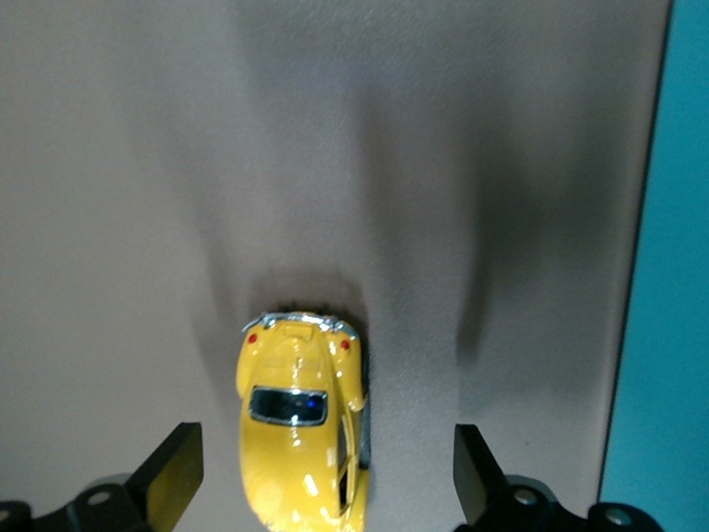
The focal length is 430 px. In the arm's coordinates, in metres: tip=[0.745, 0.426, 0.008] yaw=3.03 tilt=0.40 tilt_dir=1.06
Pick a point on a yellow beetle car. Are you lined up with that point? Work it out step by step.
Yellow beetle car: at (299, 370)
Going straight down, the gripper lands at: (331, 433)
Gap right in the image ≈ -0.009 m
Gap up in the image ≈ 0.033 m
Image right, in the arm's axes = (cos(yaw), sin(yaw)) = (cos(3.03), sin(3.03)) = (-0.994, 0.111)
Image up, in the arm's axes = (-sin(yaw), cos(yaw)) = (-0.111, -0.994)
Move = gap right × image right + gap up × image up = -0.009 × (-0.994, 0.111) + 0.033 × (-0.111, -0.994) = (0.005, -0.034) m
Goal = tip + move = (0.745, 0.426) + (0.005, -0.034) = (0.750, 0.392) m
Length of the move = √(0.005² + (-0.034)²) = 0.034 m
Lined up (within 0.02 m)? 0.034 ≥ 0.02, so no
